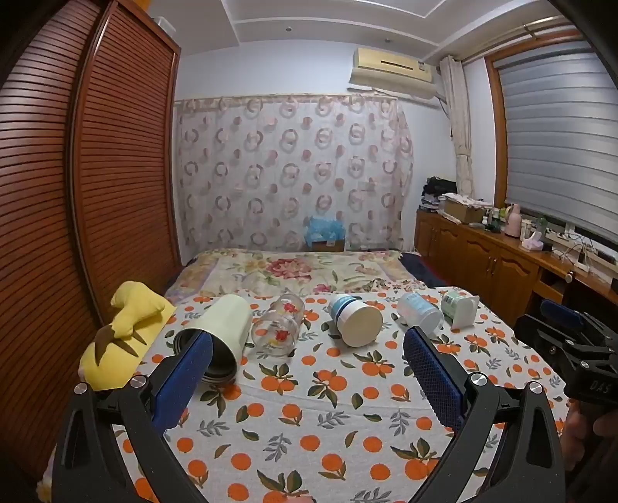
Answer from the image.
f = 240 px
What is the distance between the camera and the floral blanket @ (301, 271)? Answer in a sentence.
The floral blanket @ (301, 271) appears at a camera distance of 1.332 m.
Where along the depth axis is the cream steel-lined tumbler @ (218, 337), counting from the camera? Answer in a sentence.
From where the picture was taken, the cream steel-lined tumbler @ (218, 337) is about 0.251 m away.
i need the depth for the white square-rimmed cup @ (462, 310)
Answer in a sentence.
Looking through the camera, the white square-rimmed cup @ (462, 310) is about 0.373 m away.
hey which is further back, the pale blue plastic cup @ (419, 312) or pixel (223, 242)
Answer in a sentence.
Seen from the camera, of the pale blue plastic cup @ (419, 312) and pixel (223, 242) the further one is pixel (223, 242).
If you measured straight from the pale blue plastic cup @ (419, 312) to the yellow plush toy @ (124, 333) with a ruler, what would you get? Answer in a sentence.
Going straight from the pale blue plastic cup @ (419, 312) to the yellow plush toy @ (124, 333) covers 0.643 m.
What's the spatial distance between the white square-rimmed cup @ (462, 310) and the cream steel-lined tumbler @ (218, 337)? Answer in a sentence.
The vector from the white square-rimmed cup @ (462, 310) to the cream steel-lined tumbler @ (218, 337) has a length of 0.409 m.
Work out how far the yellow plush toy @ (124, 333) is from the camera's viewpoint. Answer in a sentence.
In this image, the depth of the yellow plush toy @ (124, 333) is roughly 0.432 m.
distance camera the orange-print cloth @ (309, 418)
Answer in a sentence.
In this image, the depth of the orange-print cloth @ (309, 418) is roughly 0.234 m.
